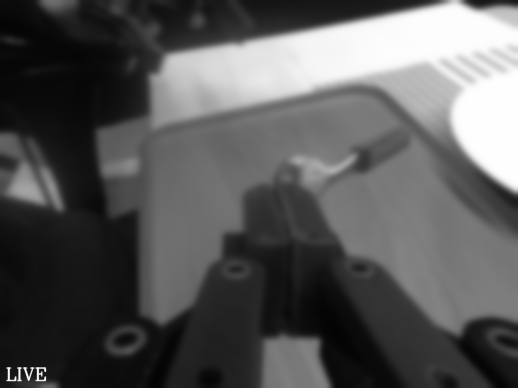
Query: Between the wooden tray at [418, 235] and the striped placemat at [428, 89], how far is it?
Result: 214 mm
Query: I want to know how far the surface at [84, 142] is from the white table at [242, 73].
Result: 226 mm
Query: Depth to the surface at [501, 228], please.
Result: 255 mm
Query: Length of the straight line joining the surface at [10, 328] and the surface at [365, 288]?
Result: 251 mm
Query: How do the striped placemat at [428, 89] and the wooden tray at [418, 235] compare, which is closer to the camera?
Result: The wooden tray
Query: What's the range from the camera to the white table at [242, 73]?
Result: 464 mm
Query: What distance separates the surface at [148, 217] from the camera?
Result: 292 mm
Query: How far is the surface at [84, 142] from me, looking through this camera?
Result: 450 mm
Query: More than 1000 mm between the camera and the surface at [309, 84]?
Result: Nope
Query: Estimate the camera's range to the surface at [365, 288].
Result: 67 mm
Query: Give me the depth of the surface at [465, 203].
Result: 275 mm
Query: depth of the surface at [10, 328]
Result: 223 mm
